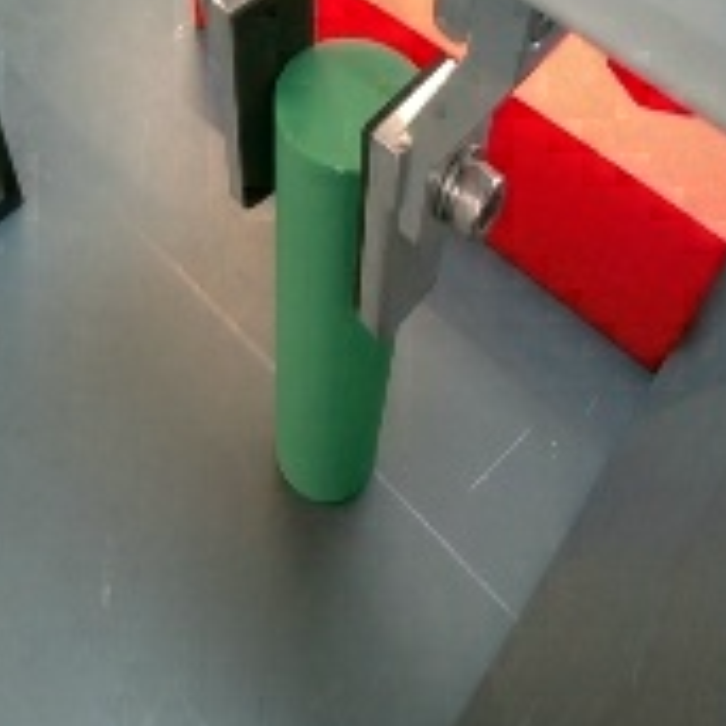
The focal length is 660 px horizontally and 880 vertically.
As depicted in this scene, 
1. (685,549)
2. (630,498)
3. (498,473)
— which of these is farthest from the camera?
(498,473)

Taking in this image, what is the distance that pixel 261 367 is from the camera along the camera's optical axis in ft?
0.734

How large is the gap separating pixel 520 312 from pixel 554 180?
0.124 feet

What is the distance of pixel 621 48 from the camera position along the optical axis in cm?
7.0

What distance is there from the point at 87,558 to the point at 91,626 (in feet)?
0.051

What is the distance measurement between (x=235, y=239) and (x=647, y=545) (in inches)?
6.18

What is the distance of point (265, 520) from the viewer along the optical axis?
0.655 ft

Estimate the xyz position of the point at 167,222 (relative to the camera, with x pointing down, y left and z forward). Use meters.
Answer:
(-0.041, 0.075, 0.249)

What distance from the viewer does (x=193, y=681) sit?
0.176 metres

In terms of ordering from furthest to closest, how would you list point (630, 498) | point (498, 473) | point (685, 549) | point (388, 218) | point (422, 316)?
point (422, 316)
point (498, 473)
point (630, 498)
point (685, 549)
point (388, 218)

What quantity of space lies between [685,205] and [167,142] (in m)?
0.191

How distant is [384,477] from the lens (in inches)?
8.30

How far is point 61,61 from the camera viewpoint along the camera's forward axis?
286mm

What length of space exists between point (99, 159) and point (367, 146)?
6.97 inches

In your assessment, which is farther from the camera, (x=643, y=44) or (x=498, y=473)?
(x=498, y=473)

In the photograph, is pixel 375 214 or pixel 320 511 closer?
pixel 375 214

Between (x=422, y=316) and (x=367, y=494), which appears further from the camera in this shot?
(x=422, y=316)

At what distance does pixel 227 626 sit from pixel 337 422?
0.053 m

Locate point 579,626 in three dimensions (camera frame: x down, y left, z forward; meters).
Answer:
(0.050, -0.054, 0.173)

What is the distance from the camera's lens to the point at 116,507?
0.196 metres

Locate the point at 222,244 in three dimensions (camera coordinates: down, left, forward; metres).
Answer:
(-0.034, 0.053, 0.247)

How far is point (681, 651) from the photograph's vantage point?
153mm

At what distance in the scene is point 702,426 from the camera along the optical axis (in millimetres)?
200
